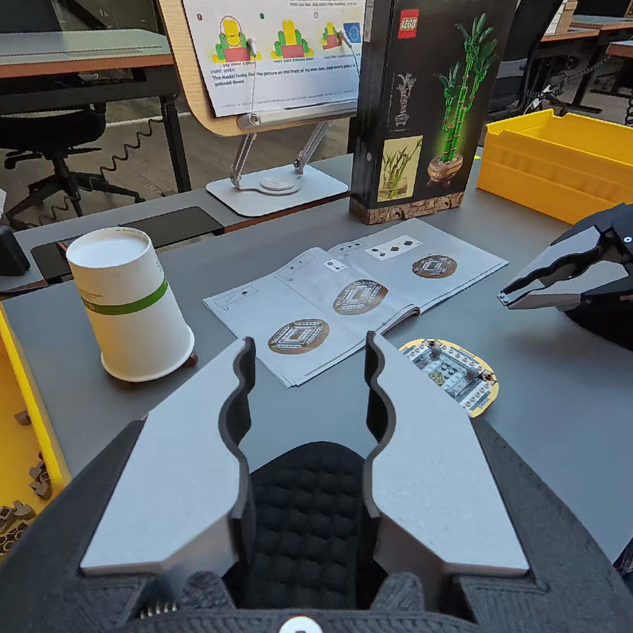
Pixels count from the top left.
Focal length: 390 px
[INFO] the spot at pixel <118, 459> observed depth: 7.8 centimeters
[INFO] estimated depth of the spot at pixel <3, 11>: 195.4 centimeters
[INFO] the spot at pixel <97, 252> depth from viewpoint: 30.8 centimeters
